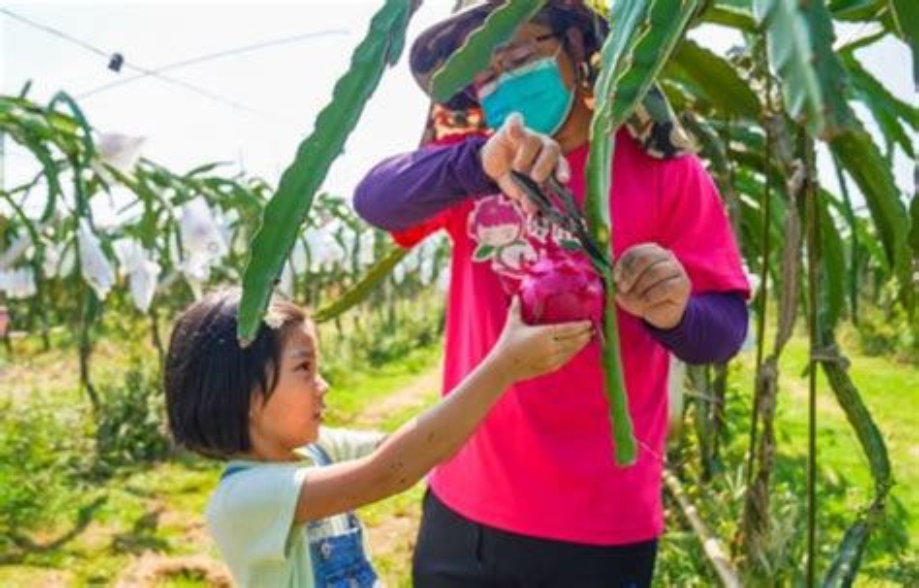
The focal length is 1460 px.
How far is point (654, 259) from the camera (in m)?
2.137
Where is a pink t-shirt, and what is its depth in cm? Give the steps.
Pixel: (570, 404)
Edges: (528, 532), (629, 136)
Size in pixels = √((629 − 528)² + (532 − 136)²) = 409 px
Real size ≈ 68.2 cm
Distance = focal length × real size ÷ size in pixels = 1460 × 68.2 ÷ 409 = 243.5 cm
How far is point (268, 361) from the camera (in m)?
2.545
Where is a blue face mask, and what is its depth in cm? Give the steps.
Pixel: (530, 98)
Edges: (481, 103), (572, 92)
Size in pixels = √((572 − 481)² + (103 − 92)²) = 92 px
Real size ≈ 14.5 cm
Distance = focal length × real size ÷ size in pixels = 1460 × 14.5 ÷ 92 = 230.1 cm
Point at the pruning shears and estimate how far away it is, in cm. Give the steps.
Pixel: (561, 214)
Edges: (518, 171), (609, 266)
Size in pixels = √((609 − 518)² + (266 − 171)²) = 132 px
Real size ≈ 17.3 cm
Distance = focal length × real size ÷ size in pixels = 1460 × 17.3 ÷ 132 = 191.3 cm
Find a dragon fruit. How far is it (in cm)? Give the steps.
Pixel: (561, 290)
Edges: (520, 290), (602, 290)
Size in pixels = 602 − 520 = 82 px
Real size ≈ 11.7 cm
Distance = focal length × real size ÷ size in pixels = 1460 × 11.7 ÷ 82 = 208.3 cm
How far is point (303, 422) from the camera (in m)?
2.544
